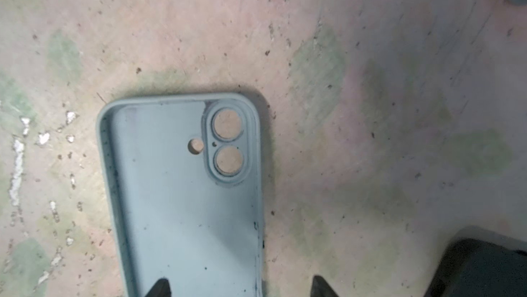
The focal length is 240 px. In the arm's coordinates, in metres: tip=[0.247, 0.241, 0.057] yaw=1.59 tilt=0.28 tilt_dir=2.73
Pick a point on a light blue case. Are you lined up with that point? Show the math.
Light blue case: at (186, 212)
Spot straight below the gripper: (223, 229)
Error right in the picture ~ -0.020 m
Error up in the picture ~ 0.011 m
Picture right, in the arm's axes = (cos(yaw), sin(yaw)) = (cos(1.59), sin(1.59)) = (-0.019, 1.000)
Picture up, in the arm's axes = (-sin(yaw), cos(yaw)) = (-1.000, -0.019)
Move = error right * picture right + error up * picture up = -0.020 * (-0.019, 1.000) + 0.011 * (-1.000, -0.019) = (-0.011, -0.020) m
New position = tip + move = (0.247, 0.241) + (-0.011, -0.020) = (0.236, 0.221) m
Length of the move = sqrt((-0.011)**2 + (-0.020)**2) = 0.023 m
Lined up (within 0.02 m)? 0.023 >= 0.02, so no
